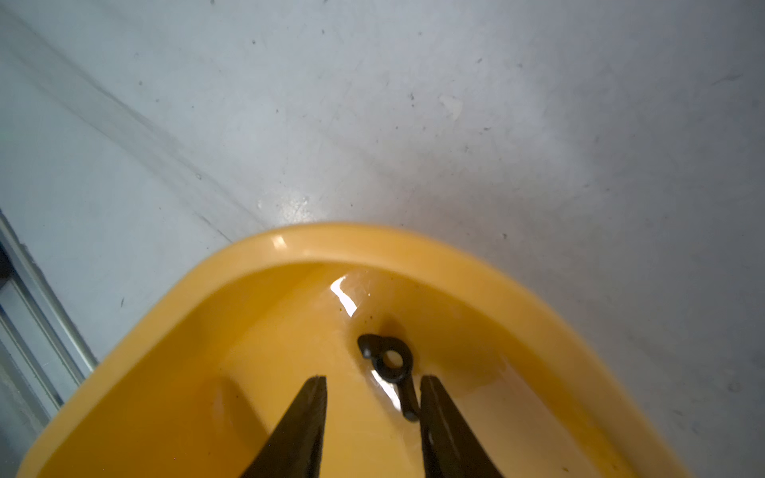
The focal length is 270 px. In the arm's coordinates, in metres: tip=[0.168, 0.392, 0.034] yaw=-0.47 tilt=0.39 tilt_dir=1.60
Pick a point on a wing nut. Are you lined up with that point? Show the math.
Wing nut: pixel (389, 365)
Where the gripper would land: (382, 371)
Error right in the image ≈ 0.003 m
Error up in the image ≈ 0.001 m
Image right, in the arm's axes = (cos(yaw), sin(yaw)) = (cos(-0.47), sin(-0.47)) = (0.892, -0.453)
Image up, in the arm's axes = (-sin(yaw), cos(yaw)) = (0.453, 0.892)
Move = error right × image right + error up × image up = 0.003 × (0.892, -0.453) + 0.001 × (0.453, 0.892) = (0.003, 0.000) m
Goal = tip + move = (0.168, 0.392) + (0.003, 0.000) = (0.171, 0.392) m
Distance to move = √(0.003² + 0.000²) = 0.003 m
Lined up (within 0.02 m)? 0.003 < 0.02, so yes
